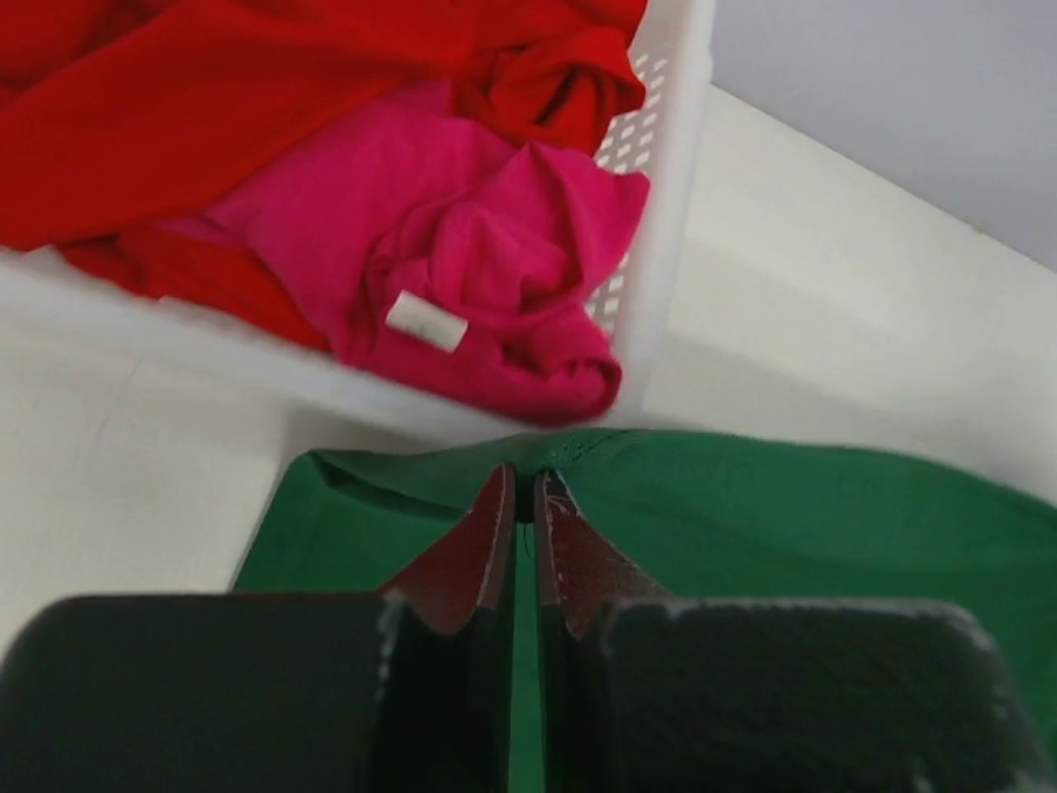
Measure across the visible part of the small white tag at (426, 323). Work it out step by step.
Real size ≈ 2.6 cm
Edge pixels: (391, 306), (461, 340)
Apparent size = sqrt((461 - 391)^2 + (340 - 306)^2) = 78 px
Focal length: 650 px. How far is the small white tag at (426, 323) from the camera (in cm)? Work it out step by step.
Distance from the camera = focal length * real size / apparent size = 650 * 2.6 / 78 = 21.7 cm
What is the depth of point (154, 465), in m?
0.27
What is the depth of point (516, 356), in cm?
23.6
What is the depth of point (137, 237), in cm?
22.8
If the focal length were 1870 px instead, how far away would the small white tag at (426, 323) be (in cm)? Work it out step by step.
Distance from the camera = focal length * real size / apparent size = 1870 * 2.6 / 78 = 62.3 cm
